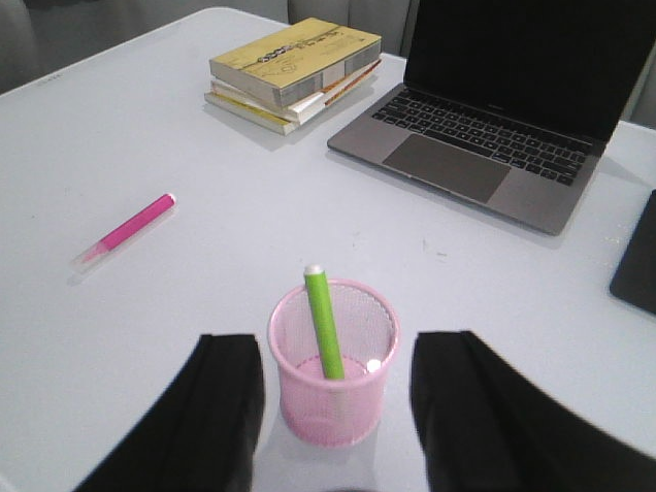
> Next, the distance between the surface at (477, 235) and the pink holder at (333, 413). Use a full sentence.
Going straight from the surface at (477, 235) to the pink holder at (333, 413) covers 289 mm.
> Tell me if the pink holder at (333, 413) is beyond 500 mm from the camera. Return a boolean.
False
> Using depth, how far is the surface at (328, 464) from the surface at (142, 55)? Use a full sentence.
A straight line from the surface at (328, 464) to the surface at (142, 55) would be 743 mm long.
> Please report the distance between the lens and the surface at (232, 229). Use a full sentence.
The surface at (232, 229) lies at roughly 553 mm from the camera.
